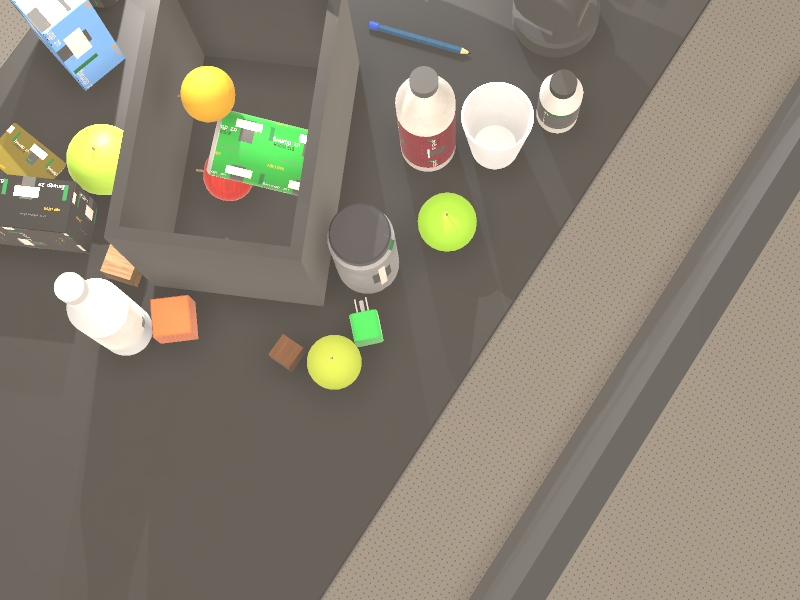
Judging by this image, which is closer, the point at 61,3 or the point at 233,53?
the point at 61,3

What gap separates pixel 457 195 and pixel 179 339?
0.36 m

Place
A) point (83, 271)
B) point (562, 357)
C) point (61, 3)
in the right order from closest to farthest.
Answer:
1. point (61, 3)
2. point (83, 271)
3. point (562, 357)

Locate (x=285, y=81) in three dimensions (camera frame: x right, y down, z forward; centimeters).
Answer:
(-13.7, -26.1, 155.5)

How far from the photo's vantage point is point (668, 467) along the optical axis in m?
2.33

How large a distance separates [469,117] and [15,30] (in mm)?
1410

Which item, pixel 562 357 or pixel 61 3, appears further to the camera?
pixel 562 357

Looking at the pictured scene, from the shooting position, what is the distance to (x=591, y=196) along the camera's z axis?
95.94 inches

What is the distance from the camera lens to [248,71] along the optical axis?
5.117ft

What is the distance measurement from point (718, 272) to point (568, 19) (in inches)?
23.25

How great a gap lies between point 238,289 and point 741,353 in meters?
1.21

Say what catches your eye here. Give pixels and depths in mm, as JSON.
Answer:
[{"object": "can", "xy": [258, 152], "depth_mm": 1407}, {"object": "bottle", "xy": [559, 101], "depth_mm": 1451}]

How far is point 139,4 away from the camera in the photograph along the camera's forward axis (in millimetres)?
1587

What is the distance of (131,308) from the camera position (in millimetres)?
1404

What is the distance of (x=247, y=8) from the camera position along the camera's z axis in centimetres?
141.2

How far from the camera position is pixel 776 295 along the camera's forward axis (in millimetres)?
2383

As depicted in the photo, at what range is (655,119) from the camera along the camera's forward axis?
96.96 inches

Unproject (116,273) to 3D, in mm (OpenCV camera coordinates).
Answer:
(-323, -30, 1480)
